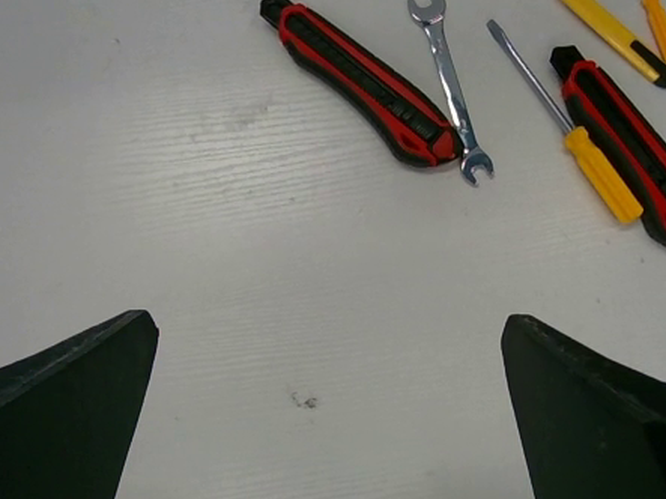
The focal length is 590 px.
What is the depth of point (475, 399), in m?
0.370
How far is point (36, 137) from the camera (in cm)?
38.1
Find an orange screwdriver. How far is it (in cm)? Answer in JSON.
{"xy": [660, 24], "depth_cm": 38.3}
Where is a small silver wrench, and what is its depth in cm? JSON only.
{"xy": [430, 15], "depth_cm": 38.7}
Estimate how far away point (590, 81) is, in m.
0.372
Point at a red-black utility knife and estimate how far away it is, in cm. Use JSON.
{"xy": [420, 136], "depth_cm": 36.4}
